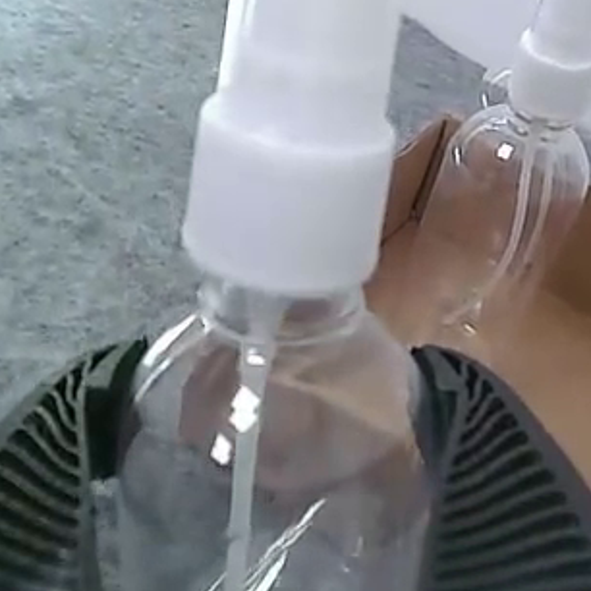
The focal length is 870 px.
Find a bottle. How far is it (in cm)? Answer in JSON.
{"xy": [510, 190], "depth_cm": 25.3}
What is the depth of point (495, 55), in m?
0.510
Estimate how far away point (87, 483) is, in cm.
9.5
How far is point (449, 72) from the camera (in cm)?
49.7
